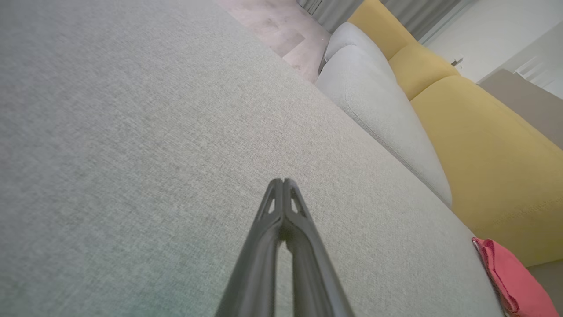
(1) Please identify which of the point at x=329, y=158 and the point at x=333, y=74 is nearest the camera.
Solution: the point at x=329, y=158
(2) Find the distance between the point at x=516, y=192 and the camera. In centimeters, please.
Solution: 62.8 centimeters
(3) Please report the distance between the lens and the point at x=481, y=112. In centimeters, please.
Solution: 93.2 centimeters
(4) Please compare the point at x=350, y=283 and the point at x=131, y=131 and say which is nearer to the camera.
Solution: the point at x=131, y=131
